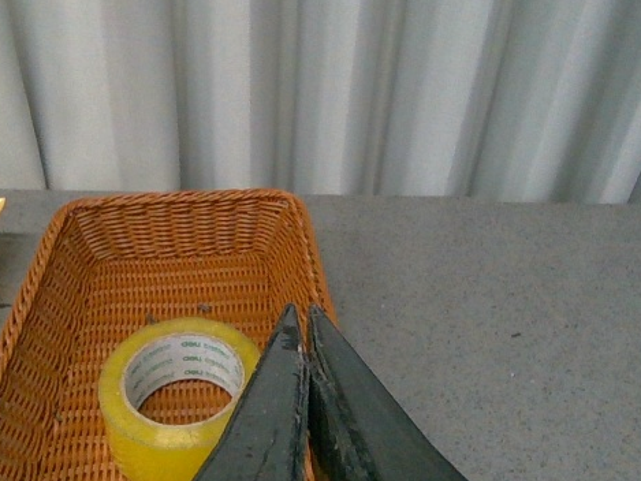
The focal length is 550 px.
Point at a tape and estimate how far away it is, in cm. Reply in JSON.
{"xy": [161, 455], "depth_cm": 31.1}
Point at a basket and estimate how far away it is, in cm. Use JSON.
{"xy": [125, 263], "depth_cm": 54.0}
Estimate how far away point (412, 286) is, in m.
0.532
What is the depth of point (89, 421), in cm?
38.7
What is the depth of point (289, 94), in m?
0.658
